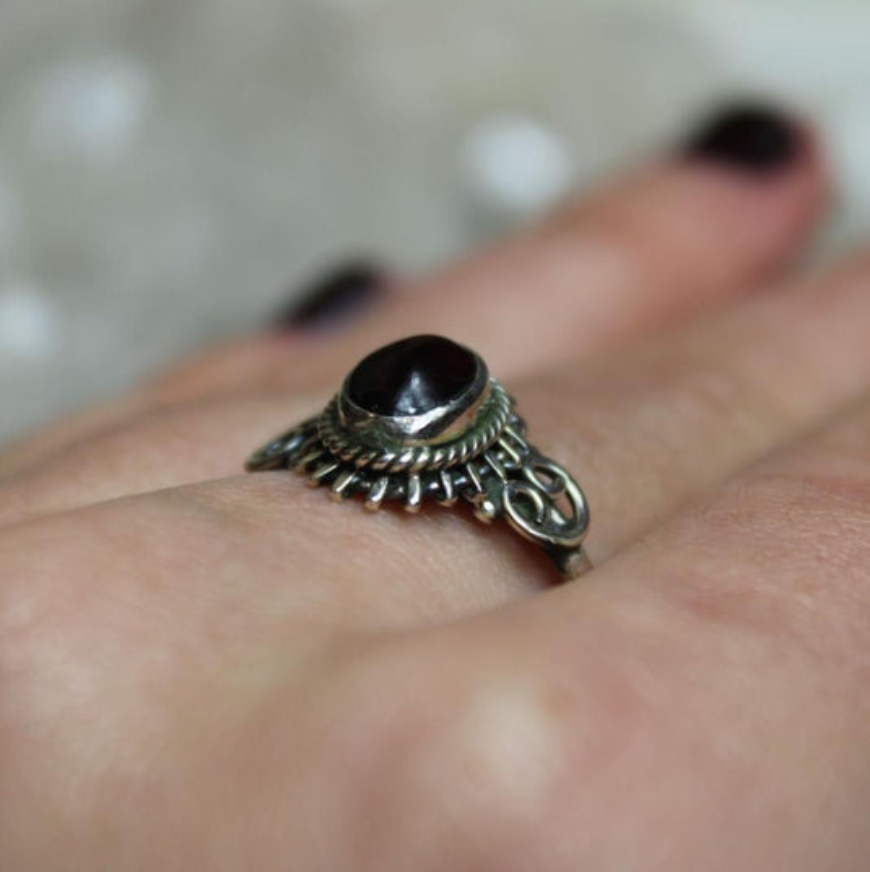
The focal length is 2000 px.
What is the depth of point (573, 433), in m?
0.13
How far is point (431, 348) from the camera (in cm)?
11.5
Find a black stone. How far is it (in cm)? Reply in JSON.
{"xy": [412, 376], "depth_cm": 11.4}
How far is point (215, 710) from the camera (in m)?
0.10
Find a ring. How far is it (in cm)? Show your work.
Position in the image: (435, 446)
Edges: (327, 407), (587, 508)
Size in pixels = sqrt((587 - 327)^2 + (508 - 407)^2) = 279 px
Real size: about 1.6 cm
Distance from the camera = focal length * real size / size in pixels = 2000 * 1.6 / 279 = 11.5 cm
